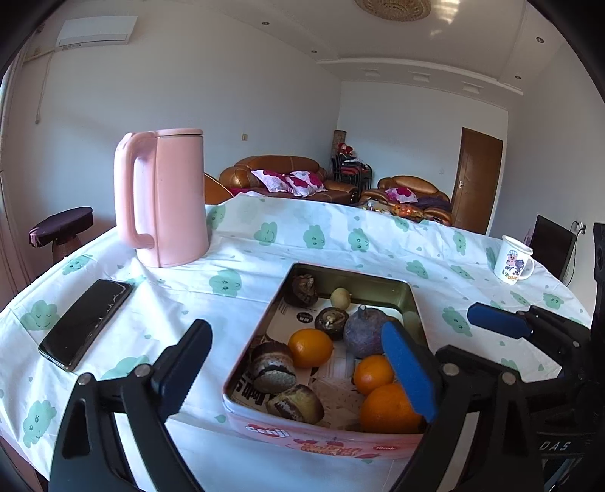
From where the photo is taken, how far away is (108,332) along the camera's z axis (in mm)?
184

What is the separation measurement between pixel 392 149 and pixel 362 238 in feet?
14.232

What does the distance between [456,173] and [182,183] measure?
180.36 inches

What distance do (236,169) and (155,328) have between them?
2.622 metres

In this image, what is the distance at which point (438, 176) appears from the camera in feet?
11.543

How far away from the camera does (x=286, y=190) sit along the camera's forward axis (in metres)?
2.538

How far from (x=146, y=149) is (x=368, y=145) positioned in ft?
15.475

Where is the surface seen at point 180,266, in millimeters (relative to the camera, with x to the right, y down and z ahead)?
(-182, 12, 334)

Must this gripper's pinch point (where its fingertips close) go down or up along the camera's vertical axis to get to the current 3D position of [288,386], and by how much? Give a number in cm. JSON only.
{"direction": "down", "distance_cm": 6.1}

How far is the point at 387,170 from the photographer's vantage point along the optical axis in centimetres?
405.2

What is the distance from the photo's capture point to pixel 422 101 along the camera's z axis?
316.4cm

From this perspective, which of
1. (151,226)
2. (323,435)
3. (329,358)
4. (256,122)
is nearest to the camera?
(323,435)

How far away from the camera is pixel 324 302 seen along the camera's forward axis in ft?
0.945

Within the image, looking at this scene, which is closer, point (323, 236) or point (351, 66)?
point (323, 236)

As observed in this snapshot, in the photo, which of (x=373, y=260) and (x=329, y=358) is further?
(x=373, y=260)

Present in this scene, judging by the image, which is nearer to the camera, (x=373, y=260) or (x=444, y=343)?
(x=444, y=343)

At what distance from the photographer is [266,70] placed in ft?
8.032

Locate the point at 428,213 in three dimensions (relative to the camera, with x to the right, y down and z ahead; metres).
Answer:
(1.972, -0.676, 3.007)

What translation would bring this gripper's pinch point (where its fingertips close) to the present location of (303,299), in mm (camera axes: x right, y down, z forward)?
(8, 12, 129)

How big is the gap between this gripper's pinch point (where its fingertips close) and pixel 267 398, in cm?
8.3

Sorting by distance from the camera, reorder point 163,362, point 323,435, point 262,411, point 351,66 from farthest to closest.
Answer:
point 351,66
point 262,411
point 323,435
point 163,362

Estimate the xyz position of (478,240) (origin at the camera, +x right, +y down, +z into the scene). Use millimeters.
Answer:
(491, -51, 481)

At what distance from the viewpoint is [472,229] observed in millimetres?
3417

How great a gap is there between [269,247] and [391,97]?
481.8 centimetres

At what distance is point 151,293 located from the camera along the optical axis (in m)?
0.251

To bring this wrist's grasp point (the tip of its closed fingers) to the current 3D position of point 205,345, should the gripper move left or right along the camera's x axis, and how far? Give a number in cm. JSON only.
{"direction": "left", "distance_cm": 4.1}

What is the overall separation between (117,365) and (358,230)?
0.467 metres
